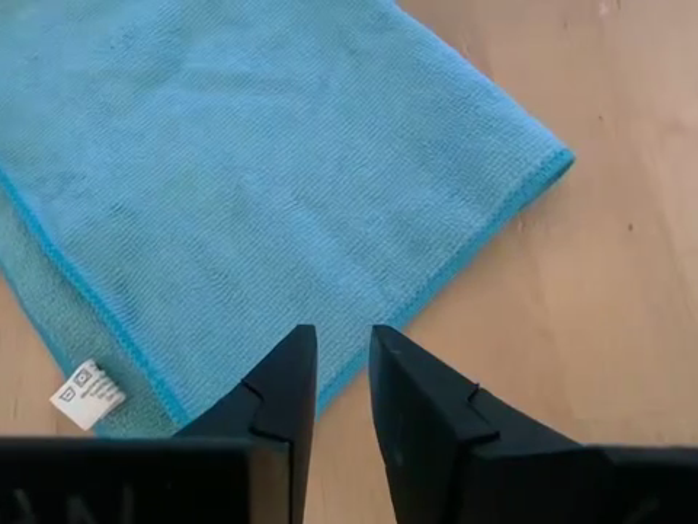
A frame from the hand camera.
How wide is the small white care label where the fingers would close on it?
Around 0.8 inches across.
Camera distance of the small white care label?
7.1 inches.
